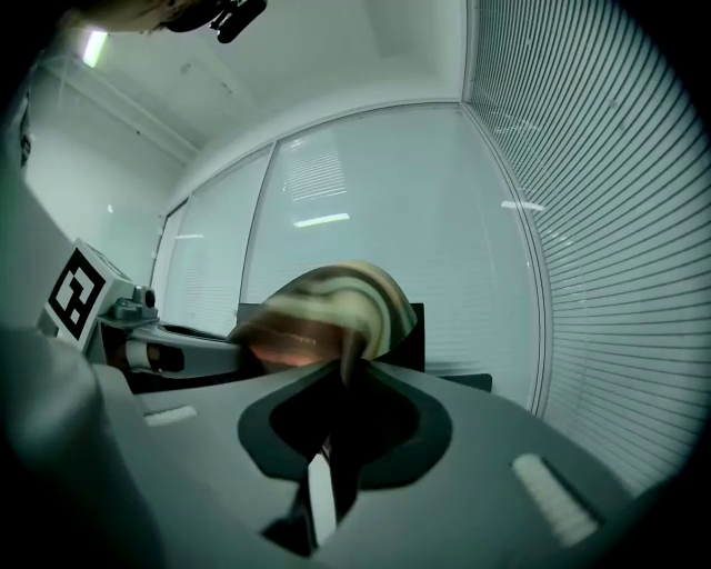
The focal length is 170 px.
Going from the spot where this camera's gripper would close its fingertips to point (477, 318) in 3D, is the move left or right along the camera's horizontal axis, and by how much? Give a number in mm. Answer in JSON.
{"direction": "right", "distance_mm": 383}

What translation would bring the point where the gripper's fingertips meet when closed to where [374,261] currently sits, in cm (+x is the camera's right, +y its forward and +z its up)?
(7.7, 46.1, 12.0)

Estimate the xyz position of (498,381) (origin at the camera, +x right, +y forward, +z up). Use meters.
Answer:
(0.450, 0.384, -0.315)

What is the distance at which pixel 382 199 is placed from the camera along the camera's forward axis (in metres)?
0.60

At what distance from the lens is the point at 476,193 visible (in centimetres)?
50.4

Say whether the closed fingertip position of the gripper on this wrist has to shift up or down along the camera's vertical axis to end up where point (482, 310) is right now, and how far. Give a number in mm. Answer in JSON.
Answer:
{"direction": "down", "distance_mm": 38}

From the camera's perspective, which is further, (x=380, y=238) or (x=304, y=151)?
(x=304, y=151)

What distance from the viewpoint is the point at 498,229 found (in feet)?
1.52

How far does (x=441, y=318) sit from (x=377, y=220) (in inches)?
15.79

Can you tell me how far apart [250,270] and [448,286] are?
834 millimetres

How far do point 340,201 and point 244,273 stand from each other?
565mm

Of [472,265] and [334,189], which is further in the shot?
[334,189]

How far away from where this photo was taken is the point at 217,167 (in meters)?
1.14

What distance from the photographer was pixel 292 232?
0.70m

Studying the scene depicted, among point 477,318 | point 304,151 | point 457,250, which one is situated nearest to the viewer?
point 477,318

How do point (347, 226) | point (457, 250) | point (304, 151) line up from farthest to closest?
point (304, 151) → point (347, 226) → point (457, 250)

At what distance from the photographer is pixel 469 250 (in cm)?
48.4

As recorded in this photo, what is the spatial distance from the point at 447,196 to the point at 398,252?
291 millimetres

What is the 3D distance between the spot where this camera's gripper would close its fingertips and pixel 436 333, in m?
0.46

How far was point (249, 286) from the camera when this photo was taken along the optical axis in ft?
2.36

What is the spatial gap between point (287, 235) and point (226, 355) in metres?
0.65

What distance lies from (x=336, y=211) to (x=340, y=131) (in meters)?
0.56

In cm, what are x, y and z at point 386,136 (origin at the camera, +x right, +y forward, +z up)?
(15.3, 66.2, 70.6)

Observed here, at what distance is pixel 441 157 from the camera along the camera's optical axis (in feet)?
1.85

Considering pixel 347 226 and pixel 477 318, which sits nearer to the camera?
pixel 477 318

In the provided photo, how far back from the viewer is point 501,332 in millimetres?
411

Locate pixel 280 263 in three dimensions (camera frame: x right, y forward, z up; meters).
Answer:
(-0.317, 0.685, 0.074)
